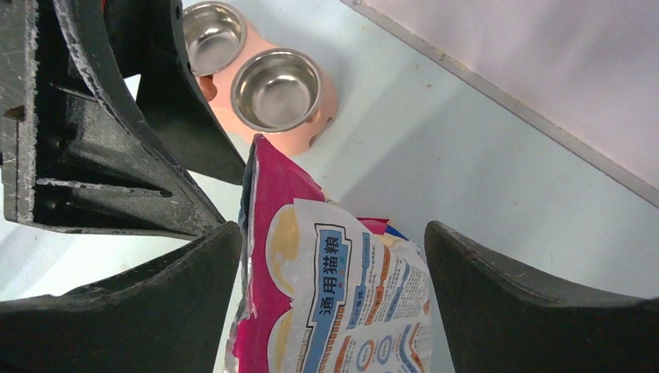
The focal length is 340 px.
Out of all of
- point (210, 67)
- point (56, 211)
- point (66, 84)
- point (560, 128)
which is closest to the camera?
point (66, 84)

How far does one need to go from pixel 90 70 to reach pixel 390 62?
0.470 metres

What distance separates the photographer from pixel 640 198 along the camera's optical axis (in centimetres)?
43.7

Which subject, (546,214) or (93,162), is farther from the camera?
(546,214)

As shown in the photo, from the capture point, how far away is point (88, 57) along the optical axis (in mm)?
113

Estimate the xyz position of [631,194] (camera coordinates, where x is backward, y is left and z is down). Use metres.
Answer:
(-0.439, -0.396, 0.010)

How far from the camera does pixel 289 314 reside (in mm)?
192

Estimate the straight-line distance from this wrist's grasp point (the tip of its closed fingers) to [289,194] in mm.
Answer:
74

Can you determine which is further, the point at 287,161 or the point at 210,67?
the point at 210,67

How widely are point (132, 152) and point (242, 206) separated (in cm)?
6.1

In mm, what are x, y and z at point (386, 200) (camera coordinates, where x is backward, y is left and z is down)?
(-469, -75, 19)

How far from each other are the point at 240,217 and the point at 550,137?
47.1 centimetres

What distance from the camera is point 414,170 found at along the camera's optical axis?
0.475 m

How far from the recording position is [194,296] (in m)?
0.102

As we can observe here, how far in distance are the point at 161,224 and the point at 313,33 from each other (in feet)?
1.573

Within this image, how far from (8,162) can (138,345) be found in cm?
10.3

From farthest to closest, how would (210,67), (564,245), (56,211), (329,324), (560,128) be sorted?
(210,67) → (560,128) → (564,245) → (329,324) → (56,211)

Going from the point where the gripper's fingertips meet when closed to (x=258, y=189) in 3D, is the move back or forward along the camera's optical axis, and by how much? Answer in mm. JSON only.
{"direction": "forward", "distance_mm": 44}

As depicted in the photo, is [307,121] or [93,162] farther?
[307,121]

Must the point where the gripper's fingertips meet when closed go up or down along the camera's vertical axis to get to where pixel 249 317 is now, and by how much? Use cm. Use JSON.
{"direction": "down", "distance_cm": 5.0}

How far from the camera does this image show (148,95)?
203mm

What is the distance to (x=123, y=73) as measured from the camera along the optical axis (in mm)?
181

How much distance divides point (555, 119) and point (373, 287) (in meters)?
0.398

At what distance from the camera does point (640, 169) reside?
432 millimetres

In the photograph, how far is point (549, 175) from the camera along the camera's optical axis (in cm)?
45.5

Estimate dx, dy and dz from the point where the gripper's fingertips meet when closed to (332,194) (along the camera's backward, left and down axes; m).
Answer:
(-0.329, -0.001, -0.007)

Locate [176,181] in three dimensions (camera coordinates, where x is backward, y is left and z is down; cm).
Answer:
(-14.9, 7.0, -0.3)
